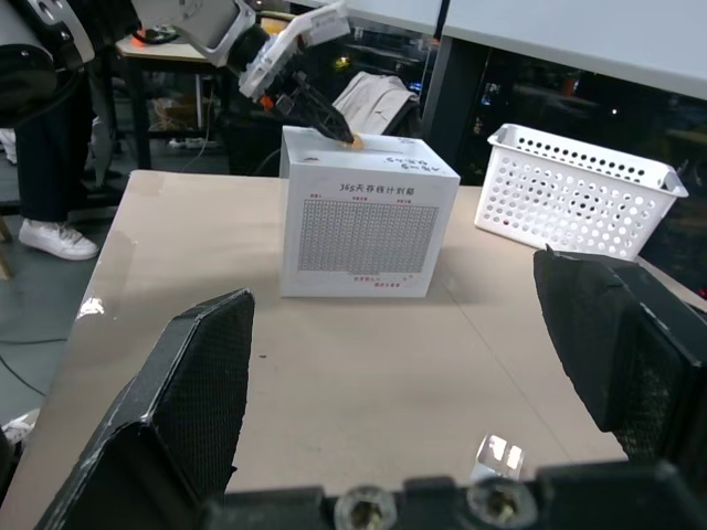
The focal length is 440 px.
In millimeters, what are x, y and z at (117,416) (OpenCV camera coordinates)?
(-32, 21, 60)

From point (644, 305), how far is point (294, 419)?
29.9 cm

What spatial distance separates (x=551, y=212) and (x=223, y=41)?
476 mm

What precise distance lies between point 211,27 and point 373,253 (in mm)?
256

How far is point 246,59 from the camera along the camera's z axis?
399 millimetres

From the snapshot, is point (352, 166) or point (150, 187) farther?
point (150, 187)

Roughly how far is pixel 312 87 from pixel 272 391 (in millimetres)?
284

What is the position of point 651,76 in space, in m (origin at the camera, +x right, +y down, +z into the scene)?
(0.558, -0.351, 0.799)

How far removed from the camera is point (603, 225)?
584 mm

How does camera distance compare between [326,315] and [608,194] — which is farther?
[608,194]

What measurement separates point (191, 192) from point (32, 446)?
0.403 metres

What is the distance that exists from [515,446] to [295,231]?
27.7cm

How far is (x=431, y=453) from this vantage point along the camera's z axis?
1.098 feet

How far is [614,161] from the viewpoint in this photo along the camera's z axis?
660mm

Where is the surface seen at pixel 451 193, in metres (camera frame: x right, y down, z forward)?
(0.100, -0.071, 0.433)

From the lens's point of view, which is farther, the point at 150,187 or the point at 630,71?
the point at 630,71

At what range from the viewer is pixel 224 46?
390 millimetres

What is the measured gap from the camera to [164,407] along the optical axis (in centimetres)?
6.2

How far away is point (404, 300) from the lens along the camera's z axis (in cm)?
50.7

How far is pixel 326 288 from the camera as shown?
18.28 inches

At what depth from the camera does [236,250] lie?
1.672ft

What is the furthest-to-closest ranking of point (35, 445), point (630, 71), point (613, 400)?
point (630, 71) → point (35, 445) → point (613, 400)

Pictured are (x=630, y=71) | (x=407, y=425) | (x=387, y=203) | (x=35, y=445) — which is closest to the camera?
(x=35, y=445)
